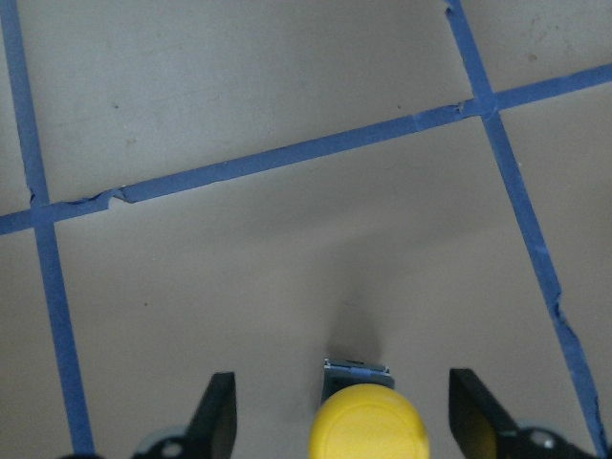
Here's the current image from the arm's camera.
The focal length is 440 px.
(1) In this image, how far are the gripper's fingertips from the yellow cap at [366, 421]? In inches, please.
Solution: 0.6 in
